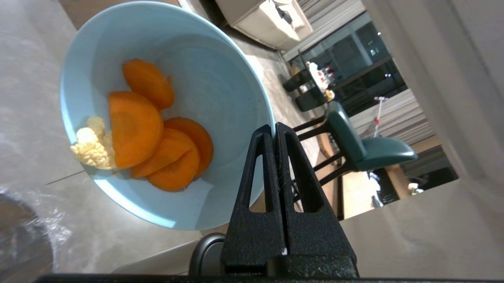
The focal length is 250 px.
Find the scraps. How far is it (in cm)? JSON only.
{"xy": [154, 129], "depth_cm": 14.2}
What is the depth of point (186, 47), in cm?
14.2
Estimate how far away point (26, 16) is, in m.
0.79
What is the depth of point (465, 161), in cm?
52.3
